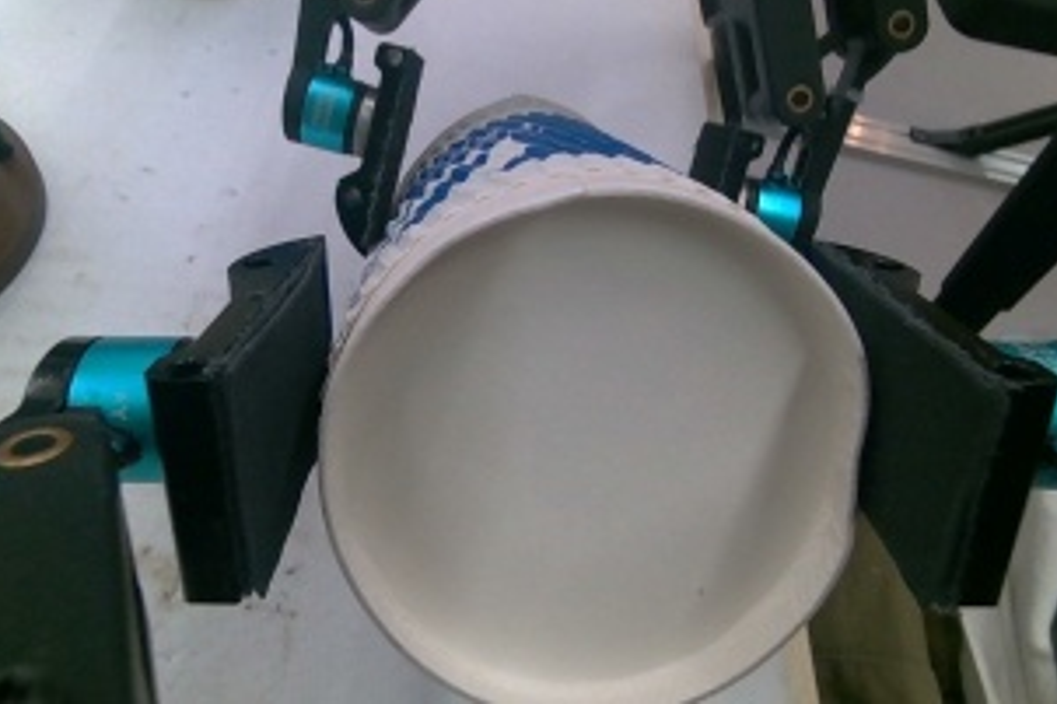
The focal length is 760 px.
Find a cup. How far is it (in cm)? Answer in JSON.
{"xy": [575, 509], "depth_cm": 8.8}
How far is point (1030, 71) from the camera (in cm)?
144.7
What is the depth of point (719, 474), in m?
0.09
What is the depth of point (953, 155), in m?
1.28
